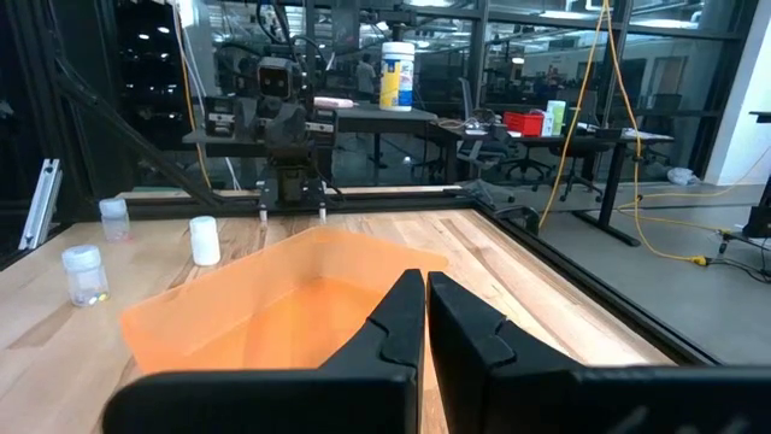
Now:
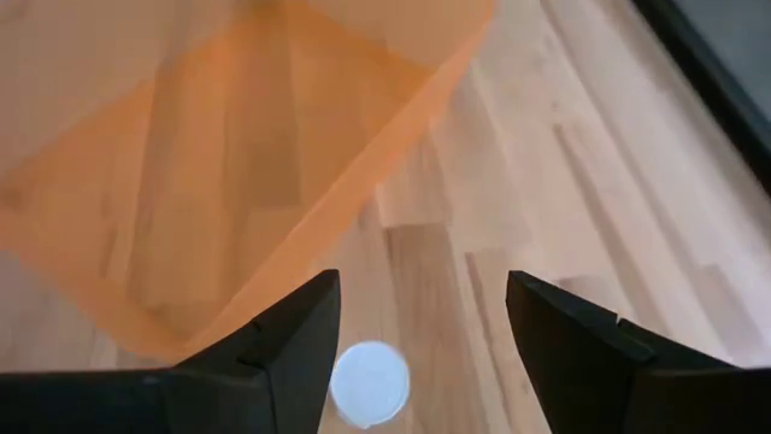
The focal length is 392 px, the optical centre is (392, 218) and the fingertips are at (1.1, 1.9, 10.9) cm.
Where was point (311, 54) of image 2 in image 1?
[344, 302]
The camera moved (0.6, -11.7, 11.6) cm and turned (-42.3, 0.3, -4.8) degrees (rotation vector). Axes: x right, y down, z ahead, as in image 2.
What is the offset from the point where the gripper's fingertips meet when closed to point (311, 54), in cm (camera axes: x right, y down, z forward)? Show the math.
Same point in image 1: (344, 302)
Lens distortion: small
With the camera's turn undone = (344, 302) rotated by (42.3, -0.3, 4.8) degrees = (341, -15)
Parallax in y = -15 - 54 = -69 px
Pixels from centre = -15 - 218 = -233 px
Depth = (focal length * move down - pixels from centre * move ahead) / parallax = (392 * (-11.7) - (-233) * 11.6) / (-69) = (-4586.4 - (-2702.8)) / (-69) = -1883.6 / (-69) = 27.3 cm
Right of the camera = (x - centre x) * depth / focal length = (311 - 392) * 27.3 / 392 = -5.6 cm
Down from the camera = (y - centre y) * depth / focal length = (54 - 218) * 27.3 / 392 = -11.4 cm
Offset = (right, down, depth) - fingertips = (-5.6, -11.4, 27.3) - (1.1, 1.9, 10.9) = (-6.7, -13.3, 16.4) cm
Between the fingers? no
